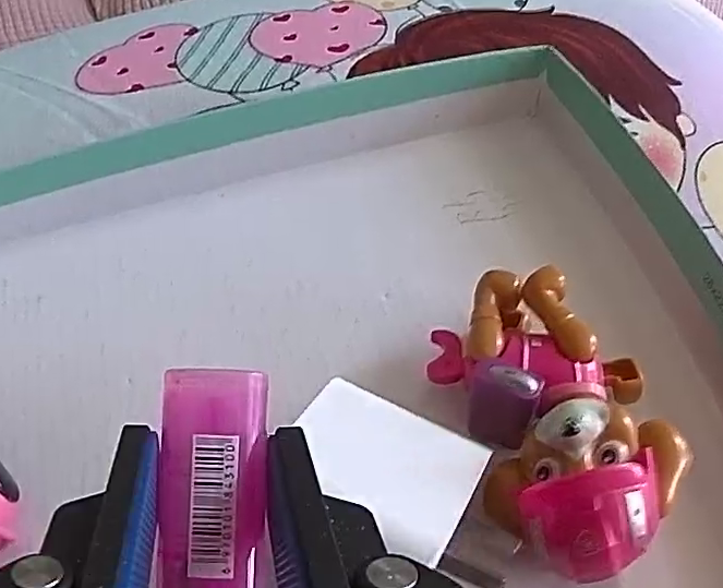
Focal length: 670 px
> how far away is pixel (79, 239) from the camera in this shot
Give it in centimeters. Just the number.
21.3
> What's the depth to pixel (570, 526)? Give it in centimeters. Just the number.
12.9
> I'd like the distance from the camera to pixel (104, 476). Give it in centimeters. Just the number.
16.6
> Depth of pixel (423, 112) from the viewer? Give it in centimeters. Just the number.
23.1
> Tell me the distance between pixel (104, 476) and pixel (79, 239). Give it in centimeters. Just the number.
8.8
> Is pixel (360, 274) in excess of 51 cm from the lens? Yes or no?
No.
